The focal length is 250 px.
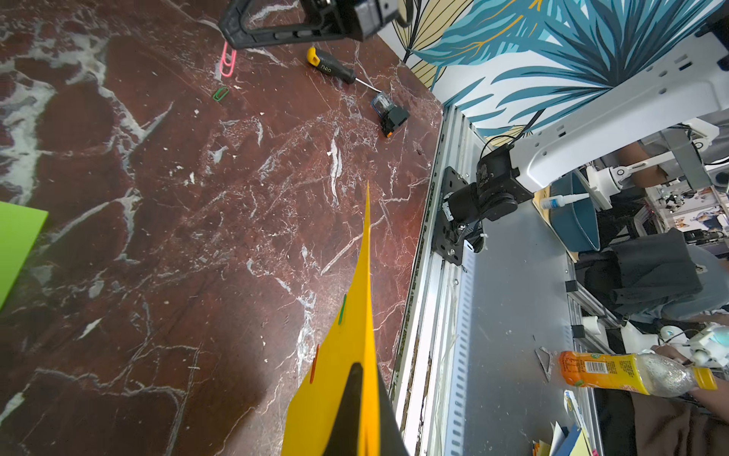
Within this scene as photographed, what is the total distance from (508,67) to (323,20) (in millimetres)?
567

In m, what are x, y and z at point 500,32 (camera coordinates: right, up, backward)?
(0.283, 0.376, -0.526)

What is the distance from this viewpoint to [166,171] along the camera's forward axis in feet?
0.84

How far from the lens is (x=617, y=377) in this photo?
0.48m

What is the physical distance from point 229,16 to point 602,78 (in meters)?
0.72

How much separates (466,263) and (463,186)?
164 millimetres

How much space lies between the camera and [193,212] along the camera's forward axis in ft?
0.85

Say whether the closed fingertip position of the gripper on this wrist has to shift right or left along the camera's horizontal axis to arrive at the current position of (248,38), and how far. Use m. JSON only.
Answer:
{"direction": "left", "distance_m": 0.079}

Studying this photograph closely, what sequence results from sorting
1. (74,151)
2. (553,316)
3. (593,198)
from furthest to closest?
(593,198), (553,316), (74,151)

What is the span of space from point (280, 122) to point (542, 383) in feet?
2.14

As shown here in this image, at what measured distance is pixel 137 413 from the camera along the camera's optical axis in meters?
0.20

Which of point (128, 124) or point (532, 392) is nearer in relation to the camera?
point (128, 124)

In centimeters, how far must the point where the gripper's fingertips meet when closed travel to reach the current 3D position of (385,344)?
26.4

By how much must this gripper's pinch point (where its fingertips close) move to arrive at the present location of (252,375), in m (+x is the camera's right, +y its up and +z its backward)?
(-0.107, -0.083, -0.150)

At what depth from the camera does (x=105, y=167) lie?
0.23 metres

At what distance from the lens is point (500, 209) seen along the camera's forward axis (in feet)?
1.32

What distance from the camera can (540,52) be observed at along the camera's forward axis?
0.54 metres

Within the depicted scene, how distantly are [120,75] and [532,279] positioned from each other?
787 millimetres

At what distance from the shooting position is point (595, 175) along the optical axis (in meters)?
1.12

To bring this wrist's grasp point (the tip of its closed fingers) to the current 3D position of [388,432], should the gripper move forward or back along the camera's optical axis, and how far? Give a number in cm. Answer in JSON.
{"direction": "back", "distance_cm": 3.2}

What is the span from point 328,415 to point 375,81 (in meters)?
0.52

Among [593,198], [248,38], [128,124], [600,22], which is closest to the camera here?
[248,38]

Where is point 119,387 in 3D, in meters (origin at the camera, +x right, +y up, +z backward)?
(-0.187, -0.115, -0.194)

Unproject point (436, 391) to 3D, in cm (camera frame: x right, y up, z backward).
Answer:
(10.2, -21.8, -35.9)

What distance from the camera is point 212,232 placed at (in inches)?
10.30

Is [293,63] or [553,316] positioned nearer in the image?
[293,63]
